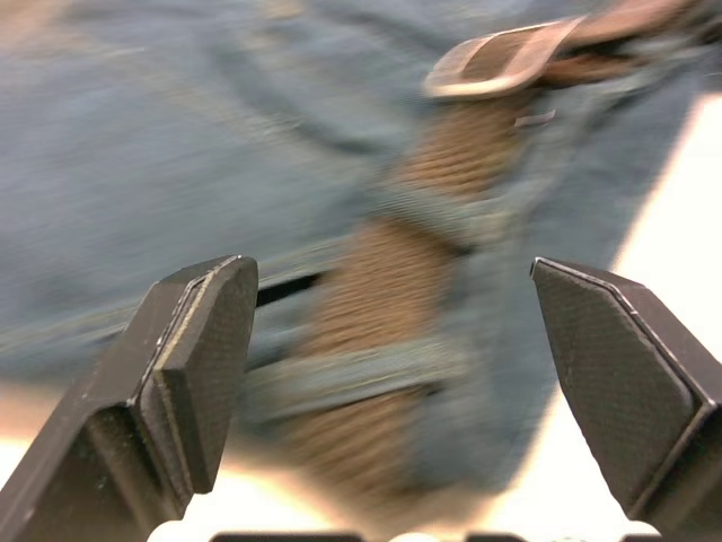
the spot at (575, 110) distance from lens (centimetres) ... 20.2
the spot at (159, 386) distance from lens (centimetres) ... 6.0
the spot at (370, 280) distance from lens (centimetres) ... 15.0
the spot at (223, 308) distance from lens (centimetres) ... 7.7
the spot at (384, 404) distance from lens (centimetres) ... 12.5
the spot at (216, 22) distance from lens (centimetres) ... 24.9
